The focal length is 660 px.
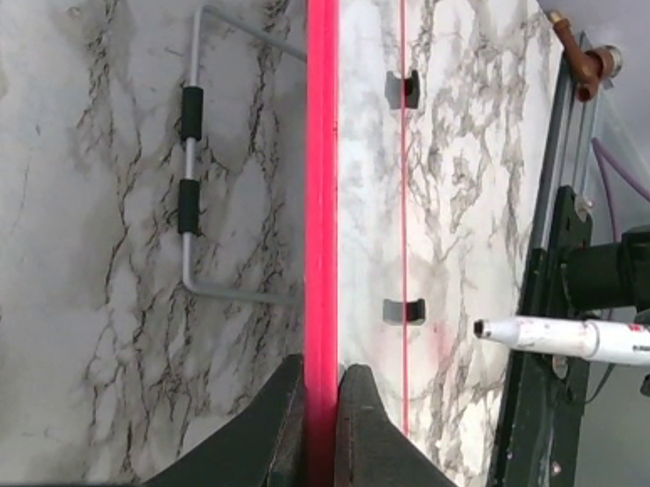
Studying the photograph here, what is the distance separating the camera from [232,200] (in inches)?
13.98

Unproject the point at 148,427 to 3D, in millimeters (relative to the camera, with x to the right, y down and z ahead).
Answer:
(-81, 84, 298)

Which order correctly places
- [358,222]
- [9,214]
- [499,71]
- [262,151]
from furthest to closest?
1. [499,71]
2. [358,222]
3. [262,151]
4. [9,214]

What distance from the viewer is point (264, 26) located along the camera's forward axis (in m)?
0.39

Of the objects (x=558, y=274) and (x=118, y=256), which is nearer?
(x=118, y=256)

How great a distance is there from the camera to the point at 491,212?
1.847 feet

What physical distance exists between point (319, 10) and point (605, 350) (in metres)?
0.10

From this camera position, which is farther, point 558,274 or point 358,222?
point 558,274

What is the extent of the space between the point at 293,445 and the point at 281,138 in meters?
0.30

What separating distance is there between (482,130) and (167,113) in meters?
0.32

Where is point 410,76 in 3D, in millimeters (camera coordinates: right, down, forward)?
(63, -122, 493)

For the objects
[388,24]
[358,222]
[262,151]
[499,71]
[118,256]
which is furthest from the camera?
[499,71]

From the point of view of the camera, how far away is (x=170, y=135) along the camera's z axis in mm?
333

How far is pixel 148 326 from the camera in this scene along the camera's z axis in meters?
0.31

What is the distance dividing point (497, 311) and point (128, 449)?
351 mm

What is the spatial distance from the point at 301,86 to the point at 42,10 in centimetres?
15.6

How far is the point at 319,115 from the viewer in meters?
0.13

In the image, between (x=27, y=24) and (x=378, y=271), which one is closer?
(x=27, y=24)

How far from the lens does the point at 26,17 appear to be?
11.34 inches

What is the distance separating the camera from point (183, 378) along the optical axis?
0.32 m

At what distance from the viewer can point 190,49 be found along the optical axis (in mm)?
350

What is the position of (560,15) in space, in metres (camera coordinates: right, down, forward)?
(0.259, -0.250, 0.733)

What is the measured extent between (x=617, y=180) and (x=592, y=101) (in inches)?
4.20
